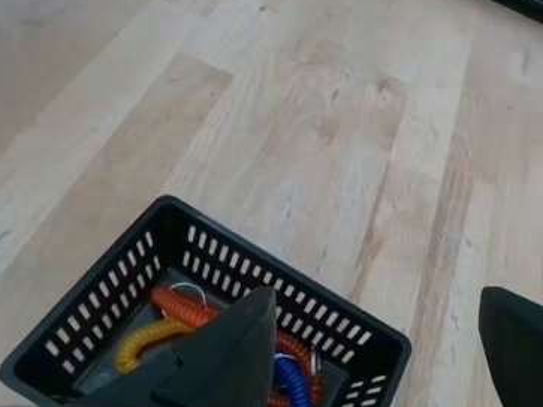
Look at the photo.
Q1. Checking alignment with the black basket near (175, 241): does the arm go left or right?
A1. left

Q2. Distance the end effector must still advance to come level with the black basket? A rough figure will do.
A2. 16 cm

